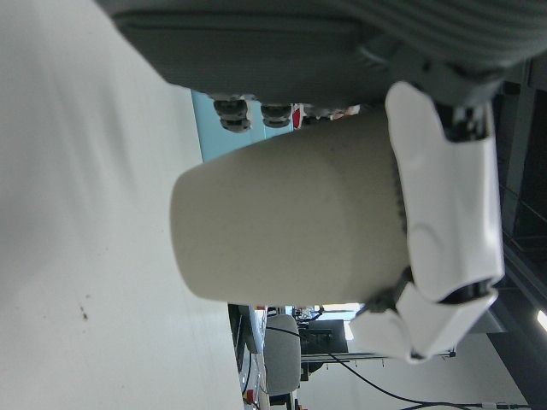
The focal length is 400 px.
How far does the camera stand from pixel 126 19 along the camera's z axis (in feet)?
0.238

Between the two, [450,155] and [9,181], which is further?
[9,181]

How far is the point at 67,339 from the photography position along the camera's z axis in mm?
220

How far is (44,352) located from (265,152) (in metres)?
0.167

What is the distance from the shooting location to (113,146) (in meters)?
0.286

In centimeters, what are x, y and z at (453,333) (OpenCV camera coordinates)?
(4.0, 2.9, 8.8)

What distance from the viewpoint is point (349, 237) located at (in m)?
0.103

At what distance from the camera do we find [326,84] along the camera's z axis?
8.5cm

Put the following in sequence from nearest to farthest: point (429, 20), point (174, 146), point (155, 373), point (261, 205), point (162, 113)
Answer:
point (429, 20), point (261, 205), point (155, 373), point (162, 113), point (174, 146)

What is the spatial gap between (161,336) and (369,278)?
0.295 m

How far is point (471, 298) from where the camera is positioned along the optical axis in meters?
0.082

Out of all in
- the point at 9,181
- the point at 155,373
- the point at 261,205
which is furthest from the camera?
the point at 155,373

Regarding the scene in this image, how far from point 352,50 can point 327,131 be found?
0.138 feet

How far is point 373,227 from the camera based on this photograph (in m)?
0.100

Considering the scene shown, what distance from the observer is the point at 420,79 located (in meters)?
0.072

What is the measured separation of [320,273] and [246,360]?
866 mm

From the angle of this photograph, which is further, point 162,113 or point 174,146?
point 174,146

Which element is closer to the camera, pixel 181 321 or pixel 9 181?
pixel 9 181

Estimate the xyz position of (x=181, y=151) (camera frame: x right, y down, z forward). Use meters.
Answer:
(-0.104, -0.058, 0.440)

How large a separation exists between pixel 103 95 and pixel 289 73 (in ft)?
0.775

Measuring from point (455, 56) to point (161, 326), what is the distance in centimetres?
34.7

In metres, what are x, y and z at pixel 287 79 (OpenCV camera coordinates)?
(0.003, -0.026, 0.084)

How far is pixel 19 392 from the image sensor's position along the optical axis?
0.182m
